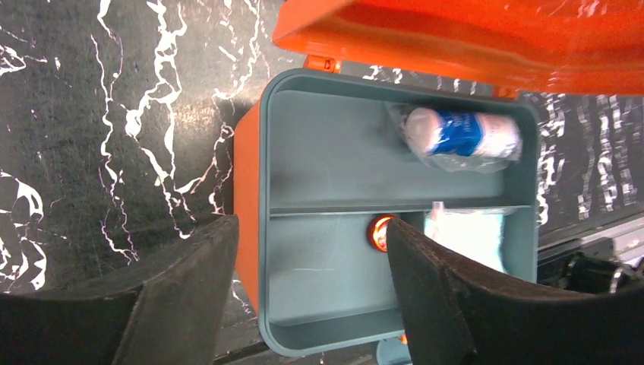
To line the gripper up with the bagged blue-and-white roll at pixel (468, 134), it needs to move 0.101 m to the right.
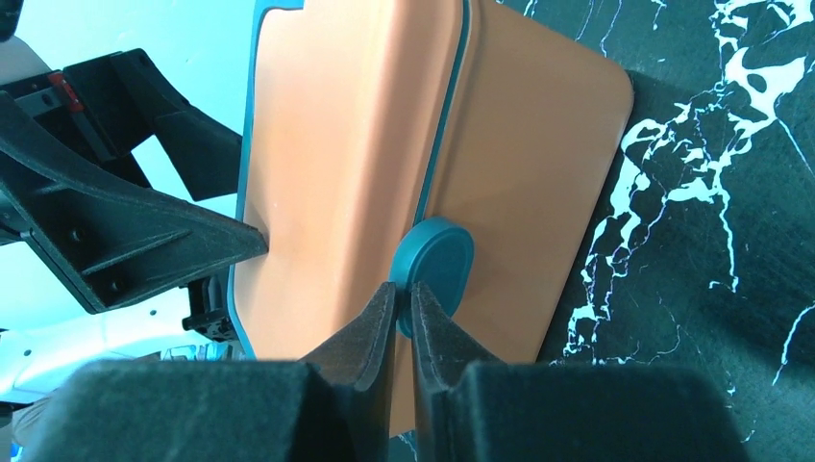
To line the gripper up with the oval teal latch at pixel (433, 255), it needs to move 0.011 m to the right.
